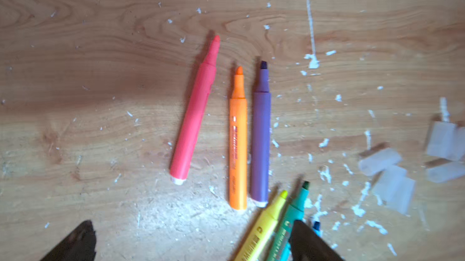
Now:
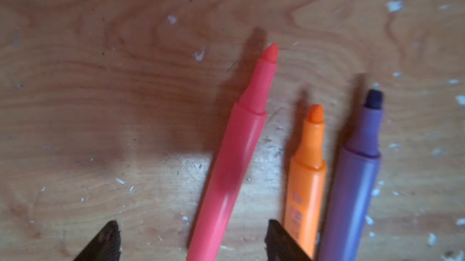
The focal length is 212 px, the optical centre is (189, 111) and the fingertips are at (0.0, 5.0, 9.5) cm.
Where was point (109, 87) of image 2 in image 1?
[132, 52]
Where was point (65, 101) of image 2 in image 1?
[104, 58]
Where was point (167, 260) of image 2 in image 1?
[155, 180]
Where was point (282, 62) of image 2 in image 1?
[223, 47]
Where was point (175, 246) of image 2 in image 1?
[161, 168]
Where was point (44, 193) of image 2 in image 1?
[74, 123]
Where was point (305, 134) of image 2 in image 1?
[235, 81]
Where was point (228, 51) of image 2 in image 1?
[197, 39]
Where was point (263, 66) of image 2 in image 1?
[214, 43]
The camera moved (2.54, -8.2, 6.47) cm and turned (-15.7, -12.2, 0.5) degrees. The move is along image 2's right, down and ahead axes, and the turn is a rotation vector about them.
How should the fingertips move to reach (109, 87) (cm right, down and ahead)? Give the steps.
In image 1: (132, 52)
Lens distortion: small
Without the rotation = (132, 52) rotated by (15.7, 12.2, -0.5) degrees = (174, -14)
Disparity in y = -14 - 87 = -101 px
Pixels from centre = -14 - 111 = -125 px
Depth = (focal length × move down - pixels from centre × move ahead) / disparity = (212 × (-8.2) - (-125) × 6.47) / (-101) = (-1738.4 - (-808.75)) / (-101) = -929.65 / (-101) = 9.2 cm
Right of the camera = (x - centre x) × depth / focal length = (109 - 189) × 9.2 / 212 = -3.5 cm
Down from the camera = (y - centre y) × depth / focal length = (87 - 111) × 9.2 / 212 = -1.0 cm
From the fingertips = (right, down, depth) - fingertips = (-3.5, -1.0, 9.2) - (0.0, 5.0, 9.5) = (-3.5, -6.0, -0.3) cm
Is that point where the fingertips would close? no
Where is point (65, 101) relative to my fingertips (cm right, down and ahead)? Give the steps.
In image 1: (104, 58)
Lens distortion: small
Without the rotation = (104, 58) rotated by (15.7, 12.2, -0.5) degrees = (146, -4)
Disparity in y = -4 - 101 = -105 px
Pixels from centre = -4 - 111 = -115 px
Depth = (focal length × move down - pixels from centre × move ahead) / disparity = (212 × (-8.2) - (-115) × 6.47) / (-105) = (-1738.4 - (-744.05)) / (-105) = -994.35 / (-105) = 9.5 cm
Right of the camera = (x - centre x) × depth / focal length = (65 - 189) × 9.5 / 212 = -5.6 cm
Down from the camera = (y - centre y) × depth / focal length = (101 - 111) × 9.5 / 212 = -0.4 cm
From the fingertips = (right, down, depth) - fingertips = (-5.6, -0.4, 9.5) - (0.0, 5.0, 9.5) = (-5.6, -5.4, 0.0) cm
Is that point where the fingertips would close? no
